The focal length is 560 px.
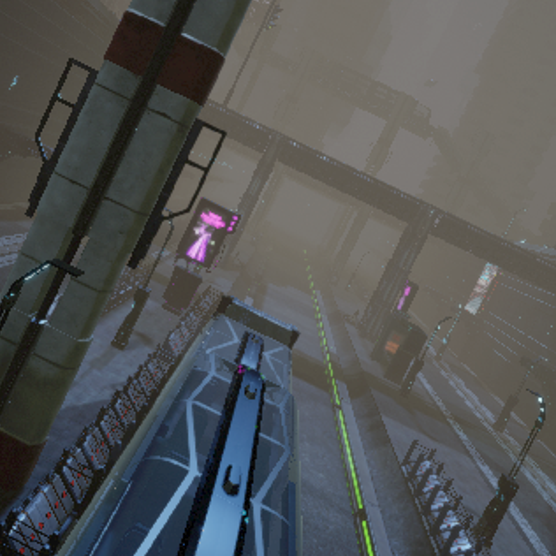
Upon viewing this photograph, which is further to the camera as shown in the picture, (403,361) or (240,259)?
(240,259)

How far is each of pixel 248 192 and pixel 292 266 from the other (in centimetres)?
3427

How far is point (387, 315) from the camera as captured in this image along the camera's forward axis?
42.5 metres

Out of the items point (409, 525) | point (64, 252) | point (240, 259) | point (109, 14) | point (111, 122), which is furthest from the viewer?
point (240, 259)

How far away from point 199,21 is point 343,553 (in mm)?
16235

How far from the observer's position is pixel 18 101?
2960 cm

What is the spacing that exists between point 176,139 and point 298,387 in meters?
22.4

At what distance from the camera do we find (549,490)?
31993 mm

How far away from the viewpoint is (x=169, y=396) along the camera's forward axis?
12334 mm

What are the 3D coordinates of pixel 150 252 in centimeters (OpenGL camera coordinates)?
(-921, 202, -4016)

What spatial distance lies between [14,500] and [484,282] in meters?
58.9

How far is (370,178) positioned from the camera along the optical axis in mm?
46587

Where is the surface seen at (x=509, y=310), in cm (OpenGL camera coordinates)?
(2219, -275, -5597)

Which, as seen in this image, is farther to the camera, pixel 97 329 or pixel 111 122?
pixel 97 329

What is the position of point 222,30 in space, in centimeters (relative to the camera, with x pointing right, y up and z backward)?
(-112, 498, -1070)

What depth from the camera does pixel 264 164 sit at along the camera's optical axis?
45.3 metres

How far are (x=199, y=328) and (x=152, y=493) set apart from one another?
667 inches

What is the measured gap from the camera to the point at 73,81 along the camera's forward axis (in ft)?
112

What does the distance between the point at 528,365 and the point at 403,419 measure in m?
15.2

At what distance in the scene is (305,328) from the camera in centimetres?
4619

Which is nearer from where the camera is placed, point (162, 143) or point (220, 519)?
point (220, 519)

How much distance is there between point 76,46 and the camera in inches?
1265

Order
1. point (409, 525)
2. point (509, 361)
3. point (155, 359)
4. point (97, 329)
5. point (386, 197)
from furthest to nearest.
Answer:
point (509, 361) > point (386, 197) > point (97, 329) > point (409, 525) > point (155, 359)
